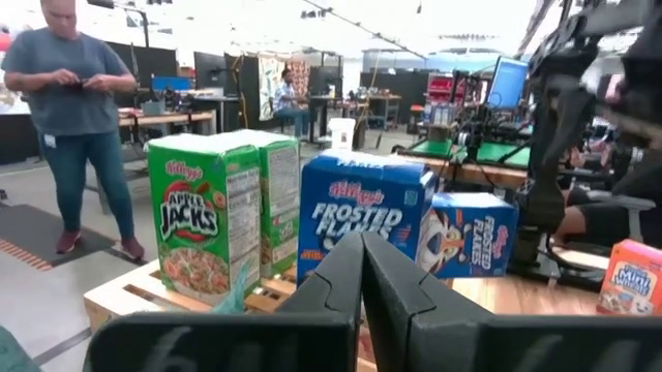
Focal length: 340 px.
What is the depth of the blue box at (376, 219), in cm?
20.2
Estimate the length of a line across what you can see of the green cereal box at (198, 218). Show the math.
True size ≈ 8.3 cm
Edges: (154, 220), (258, 217)
Apparent size = √((258 - 154)² + (220 - 217)²) = 104 px
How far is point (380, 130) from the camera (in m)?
5.669
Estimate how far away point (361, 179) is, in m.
0.191
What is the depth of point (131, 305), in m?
0.262
